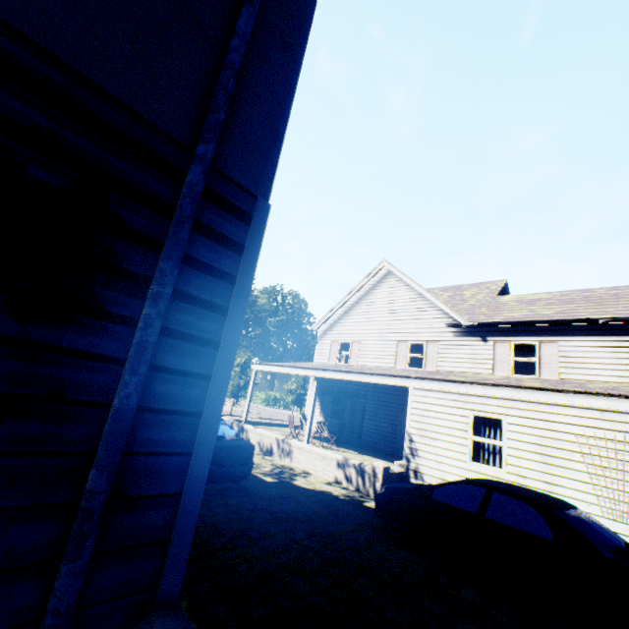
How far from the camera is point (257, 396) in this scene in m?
70.1

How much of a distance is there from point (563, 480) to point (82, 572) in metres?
10.4

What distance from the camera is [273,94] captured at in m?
2.60

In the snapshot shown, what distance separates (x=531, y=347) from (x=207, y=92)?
19.7 meters

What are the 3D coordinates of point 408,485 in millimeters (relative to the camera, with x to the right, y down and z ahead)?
(2156, 3916, 7223)

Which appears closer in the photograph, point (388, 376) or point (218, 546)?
point (218, 546)

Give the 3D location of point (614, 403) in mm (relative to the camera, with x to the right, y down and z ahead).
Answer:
(7436, 2203, 7789)

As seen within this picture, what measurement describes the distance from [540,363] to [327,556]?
1227 cm

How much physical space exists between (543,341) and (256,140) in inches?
598

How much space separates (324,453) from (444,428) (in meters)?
4.23

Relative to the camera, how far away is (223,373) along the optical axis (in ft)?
6.94

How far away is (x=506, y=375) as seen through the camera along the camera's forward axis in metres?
13.8

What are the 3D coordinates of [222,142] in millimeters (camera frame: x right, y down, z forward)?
(-650, -1220, 2225)

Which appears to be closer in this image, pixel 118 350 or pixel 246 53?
pixel 118 350

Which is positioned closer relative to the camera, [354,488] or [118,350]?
[118,350]

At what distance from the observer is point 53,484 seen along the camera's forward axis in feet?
4.83

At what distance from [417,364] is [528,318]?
12.3 meters

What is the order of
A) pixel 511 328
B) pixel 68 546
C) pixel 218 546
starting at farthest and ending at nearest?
pixel 511 328, pixel 218 546, pixel 68 546

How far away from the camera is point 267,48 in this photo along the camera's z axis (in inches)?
102

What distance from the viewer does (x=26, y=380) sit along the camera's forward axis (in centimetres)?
142

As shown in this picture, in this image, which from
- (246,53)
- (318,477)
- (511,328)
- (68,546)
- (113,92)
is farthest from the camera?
(511,328)

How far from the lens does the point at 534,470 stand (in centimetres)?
848

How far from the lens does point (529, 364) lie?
1775 cm
